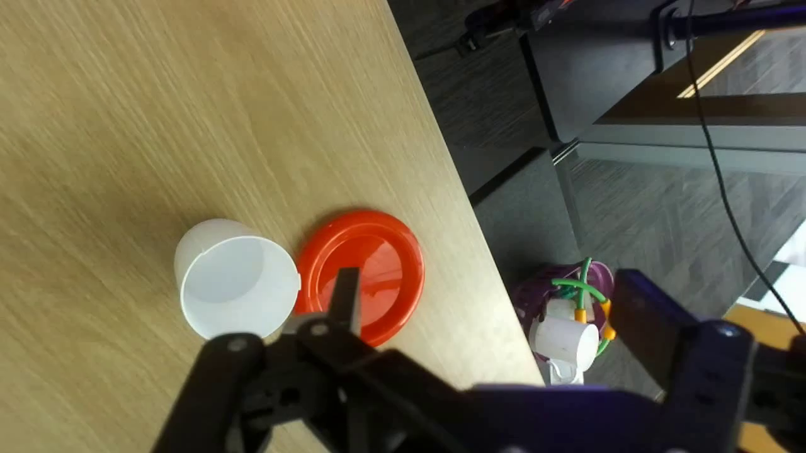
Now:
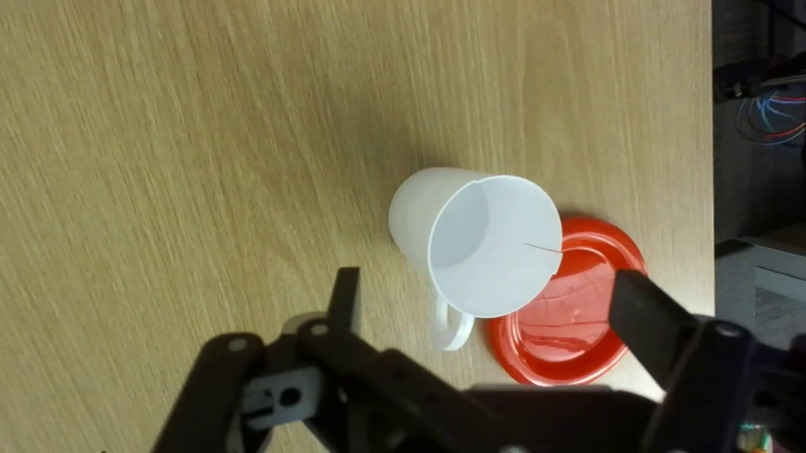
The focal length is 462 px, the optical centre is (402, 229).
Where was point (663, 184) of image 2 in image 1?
[405, 162]
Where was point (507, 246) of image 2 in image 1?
[275, 269]
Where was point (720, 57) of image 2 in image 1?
out of view
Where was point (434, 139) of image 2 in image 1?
[191, 201]
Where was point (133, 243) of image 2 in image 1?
out of view
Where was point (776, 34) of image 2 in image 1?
out of view
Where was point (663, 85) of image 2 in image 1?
[375, 89]
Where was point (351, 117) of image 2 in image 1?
[105, 212]
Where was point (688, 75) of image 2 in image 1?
[393, 75]
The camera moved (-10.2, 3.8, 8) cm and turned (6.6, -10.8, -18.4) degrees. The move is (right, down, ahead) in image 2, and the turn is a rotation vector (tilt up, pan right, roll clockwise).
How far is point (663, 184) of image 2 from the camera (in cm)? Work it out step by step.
Same point in image 1: (405, 162)
Lens distortion: small
Without the rotation = (405, 162) rotated by (-6.6, 10.8, 18.4) degrees = (504, 232)
Parallax in x = 504 - 663 = -159 px
Pixels from centre = 504 - 402 = 102 px
Depth = (focal length · move right - pixels from centre · move ahead) / parallax = (462 · (-10.2) - 102 · 8) / (-159) = (-4712.4 - 816) / (-159) = -5528.4 / (-159) = 34.8 cm
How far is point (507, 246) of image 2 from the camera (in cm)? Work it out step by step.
Same point in image 1: (275, 269)
Lens distortion: small
Without the rotation = (275, 269) rotated by (-6.6, 10.8, 18.4) degrees = (349, 292)
Parallax in x = 349 - 507 = -158 px
Pixels from centre = 349 - 402 = -53 px
Depth = (focal length · move right - pixels from centre · move ahead) / parallax = (462 · (-10.2) - (-53) · 8) / (-158) = (-4712.4 - (-424)) / (-158) = -4288.4 / (-158) = 27.1 cm
